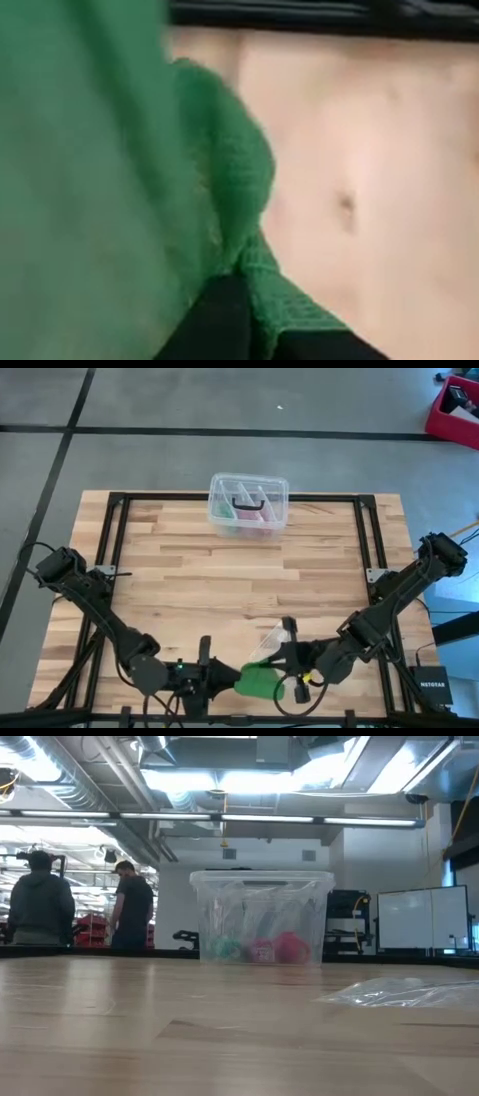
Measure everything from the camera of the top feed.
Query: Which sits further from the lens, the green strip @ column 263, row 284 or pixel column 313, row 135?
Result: That's pixel column 313, row 135.
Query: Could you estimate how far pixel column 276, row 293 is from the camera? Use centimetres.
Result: Roughly 9.7 cm.
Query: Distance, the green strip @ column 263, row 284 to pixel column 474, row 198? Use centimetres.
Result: That's roughly 39.5 cm.
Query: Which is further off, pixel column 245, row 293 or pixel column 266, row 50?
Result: Pixel column 266, row 50 is further away.
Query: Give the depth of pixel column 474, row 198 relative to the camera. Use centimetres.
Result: Approximately 46.4 cm.
